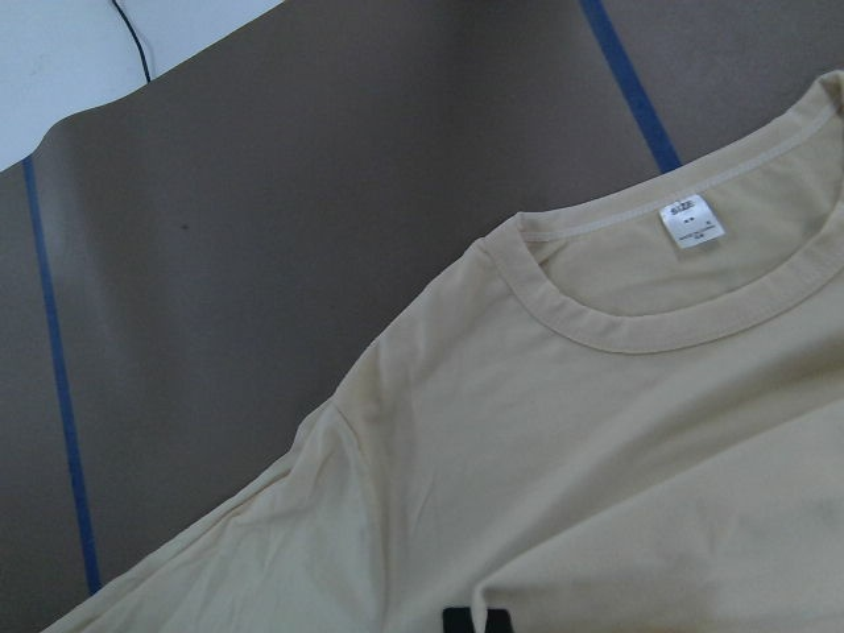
(1) Does the small white neck label have a width below 1 cm?
Solution: Nope.
(2) To be horizontally centred in the wrist-camera photo, does the fabric seen at x=587, y=441 need to move right or left?
Solution: Left.
(3) Relative to the small white neck label, is the fabric seen at x=587, y=441 up or down in the image?
Solution: Down.
